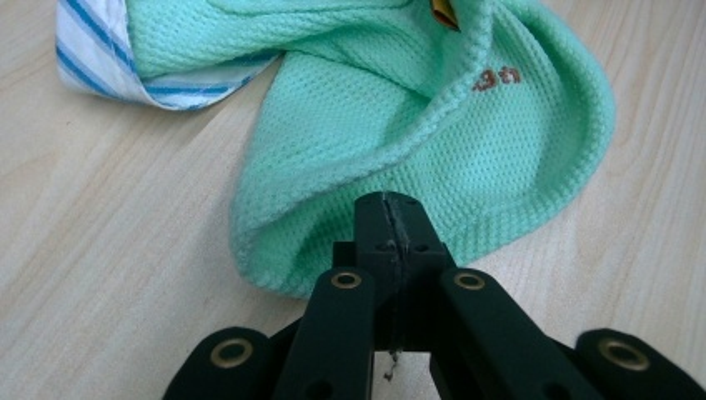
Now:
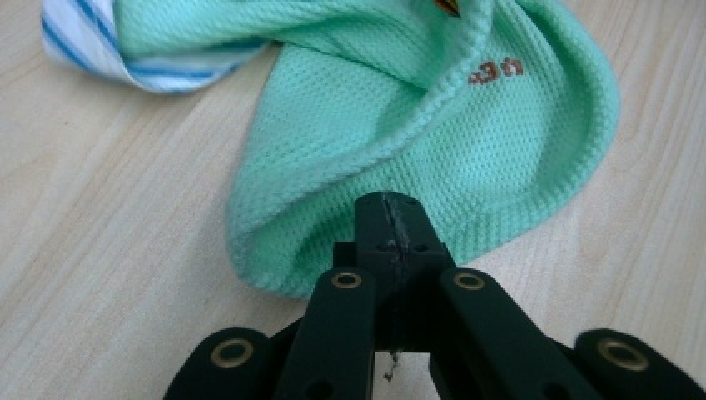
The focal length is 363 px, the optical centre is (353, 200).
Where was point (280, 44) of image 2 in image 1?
[286, 51]
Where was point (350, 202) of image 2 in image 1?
[350, 203]
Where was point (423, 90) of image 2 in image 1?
[426, 98]
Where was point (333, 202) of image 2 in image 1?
[334, 203]
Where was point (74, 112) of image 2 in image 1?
[76, 112]
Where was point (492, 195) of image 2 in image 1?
[491, 199]
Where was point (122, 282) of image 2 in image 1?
[120, 281]
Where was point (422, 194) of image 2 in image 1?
[422, 196]
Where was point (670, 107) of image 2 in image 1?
[660, 113]
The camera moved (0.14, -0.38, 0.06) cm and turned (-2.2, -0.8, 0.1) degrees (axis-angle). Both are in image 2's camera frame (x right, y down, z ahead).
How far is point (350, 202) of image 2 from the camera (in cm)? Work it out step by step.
In image 1: (350, 203)
Lens distortion: small
With the camera's turn undone = (350, 203) rotated by (2.2, 0.8, -0.1) degrees = (355, 189)
Shift in y = 189 − 202 = -13 px
Pixels from centre = 189 − 200 = -11 px
Depth = (focal length × move down − pixels from centre × move ahead) / shift = (363 × (-0.38) − (-11) × 0.06) / (-13) = (-137.94 − (-0.66)) / (-13) = -137.28 / (-13) = 10.6 cm
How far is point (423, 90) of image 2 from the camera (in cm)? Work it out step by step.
In image 1: (426, 98)
Lens distortion: small
With the camera's turn undone = (426, 98) rotated by (2.2, 0.8, -0.1) degrees = (432, 82)
Shift in x = 432 − 423 = 9 px, too small to triangulate
Depth by eye ≈ 11.2 cm
